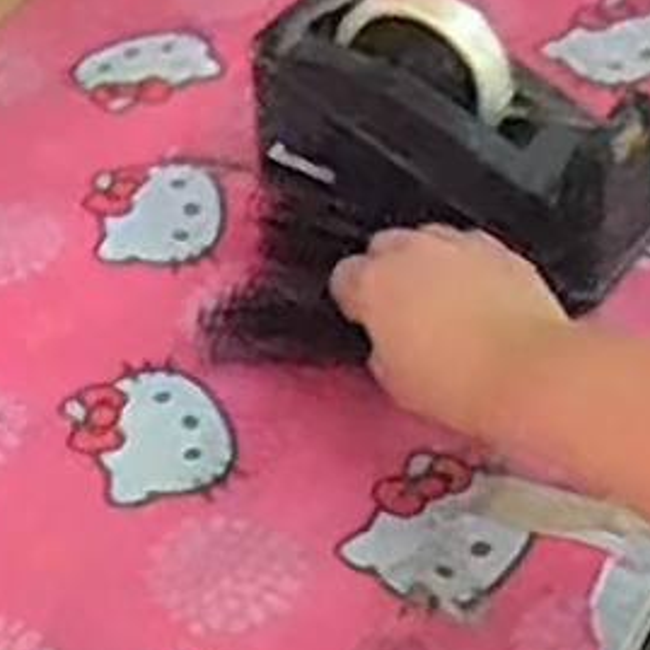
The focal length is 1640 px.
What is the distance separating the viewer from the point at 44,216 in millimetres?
861

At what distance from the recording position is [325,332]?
77.8cm

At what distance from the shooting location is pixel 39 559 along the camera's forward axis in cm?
70.8

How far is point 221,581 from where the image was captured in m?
0.696

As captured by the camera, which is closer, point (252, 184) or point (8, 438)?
point (8, 438)

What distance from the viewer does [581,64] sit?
36.55 inches

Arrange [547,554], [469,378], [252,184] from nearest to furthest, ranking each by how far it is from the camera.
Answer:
1. [469,378]
2. [547,554]
3. [252,184]

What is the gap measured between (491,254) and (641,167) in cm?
10.1

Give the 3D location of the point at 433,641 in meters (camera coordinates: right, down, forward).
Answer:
(0.044, 0.129, 0.666)

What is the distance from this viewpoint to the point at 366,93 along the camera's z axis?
31.48 inches

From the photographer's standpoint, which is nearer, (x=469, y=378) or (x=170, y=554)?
(x=469, y=378)

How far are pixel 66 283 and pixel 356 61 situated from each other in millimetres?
183

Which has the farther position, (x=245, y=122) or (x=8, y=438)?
(x=245, y=122)

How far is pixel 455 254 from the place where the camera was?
683mm

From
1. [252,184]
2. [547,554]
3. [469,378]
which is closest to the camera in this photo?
[469,378]

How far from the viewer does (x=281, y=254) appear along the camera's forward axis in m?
0.811

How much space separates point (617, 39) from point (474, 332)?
1.219ft

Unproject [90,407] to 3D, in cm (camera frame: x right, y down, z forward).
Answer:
(-11.1, 3.9, 76.9)

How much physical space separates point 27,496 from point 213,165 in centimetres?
23.2

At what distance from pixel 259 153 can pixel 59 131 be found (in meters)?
0.127

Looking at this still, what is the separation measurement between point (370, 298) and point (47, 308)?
0.673ft

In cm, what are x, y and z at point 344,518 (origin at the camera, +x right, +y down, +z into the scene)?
(0.8, 8.5, 72.0)

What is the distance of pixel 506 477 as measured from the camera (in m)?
0.723
